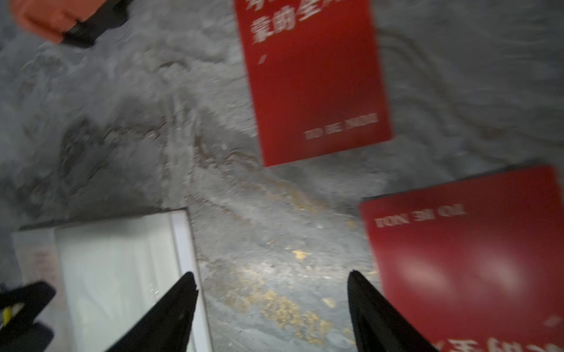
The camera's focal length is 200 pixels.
Behind point 363,27, at a greater camera distance, sits point 62,104, by 5.5in.
Looking at point 218,267 and point 290,107, the one further back is point 218,267.
Between point 91,339 and point 446,158, the one that comes first in depth is point 446,158.
Seen from the camera, point 472,20 lies at a depth of 4.3in.
In the real scene, point 62,104 and point 363,27 are separated by 14.7in, point to point.
